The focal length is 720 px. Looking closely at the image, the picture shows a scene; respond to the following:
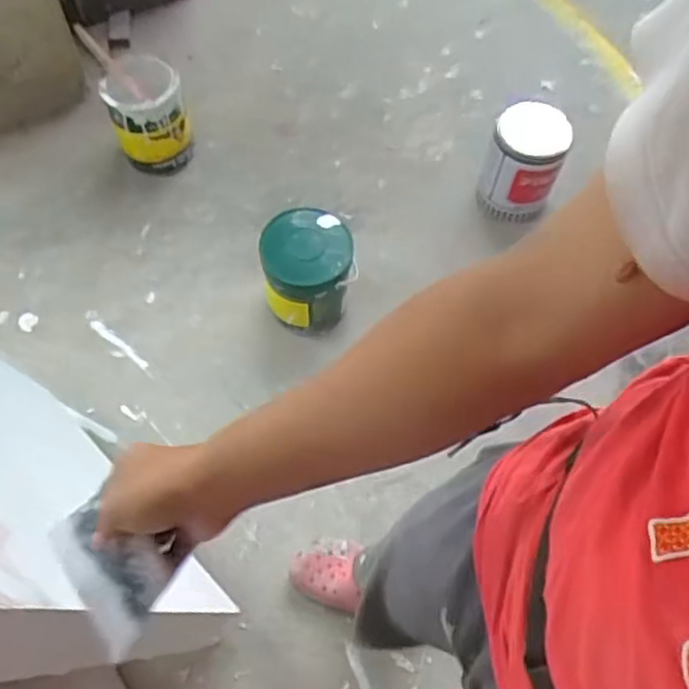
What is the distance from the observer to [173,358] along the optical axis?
151.7cm

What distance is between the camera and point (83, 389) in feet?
4.847

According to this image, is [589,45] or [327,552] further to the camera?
[589,45]

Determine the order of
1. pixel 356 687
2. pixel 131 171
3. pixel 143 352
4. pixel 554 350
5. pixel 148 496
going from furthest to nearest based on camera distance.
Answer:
1. pixel 131 171
2. pixel 143 352
3. pixel 356 687
4. pixel 148 496
5. pixel 554 350

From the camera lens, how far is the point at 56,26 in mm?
1734

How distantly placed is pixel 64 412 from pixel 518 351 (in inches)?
48.01

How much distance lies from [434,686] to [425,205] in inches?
41.83

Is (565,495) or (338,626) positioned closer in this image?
(565,495)

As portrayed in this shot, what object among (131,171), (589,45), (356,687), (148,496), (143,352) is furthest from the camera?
(589,45)

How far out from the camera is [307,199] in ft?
5.673

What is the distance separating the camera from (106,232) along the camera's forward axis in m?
1.652

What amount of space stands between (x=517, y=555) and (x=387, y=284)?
131.1 centimetres

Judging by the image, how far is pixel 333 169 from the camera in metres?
1.740

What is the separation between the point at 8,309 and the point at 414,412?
139.8 cm

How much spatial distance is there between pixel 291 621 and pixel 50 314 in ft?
2.804

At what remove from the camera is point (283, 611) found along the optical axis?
1220mm

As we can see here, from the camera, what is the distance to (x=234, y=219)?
168.8 centimetres

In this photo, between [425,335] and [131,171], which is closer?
[425,335]

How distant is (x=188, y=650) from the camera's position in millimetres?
1175

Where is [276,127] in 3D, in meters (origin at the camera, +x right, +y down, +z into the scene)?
(-0.168, -0.540, 1.785)

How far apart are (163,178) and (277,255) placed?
1.625ft

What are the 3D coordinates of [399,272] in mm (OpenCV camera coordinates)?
(133, -173, 1732)

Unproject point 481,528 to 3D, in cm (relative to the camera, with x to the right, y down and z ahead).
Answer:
(9.6, 13.0, 50.5)
